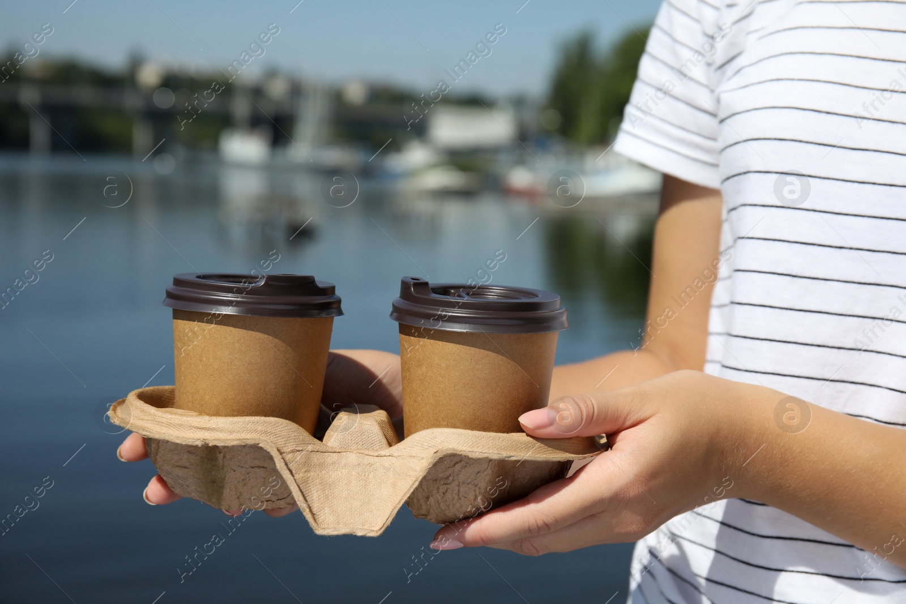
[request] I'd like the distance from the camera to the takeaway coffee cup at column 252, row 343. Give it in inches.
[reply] 23.1 in.
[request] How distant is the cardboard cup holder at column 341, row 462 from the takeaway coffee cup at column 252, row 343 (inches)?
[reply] 2.8 in.
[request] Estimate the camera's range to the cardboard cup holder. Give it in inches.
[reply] 22.8 in.
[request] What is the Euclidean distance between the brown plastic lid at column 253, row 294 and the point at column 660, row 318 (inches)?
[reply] 11.1 in.
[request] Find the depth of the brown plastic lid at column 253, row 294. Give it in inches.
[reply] 22.8 in.
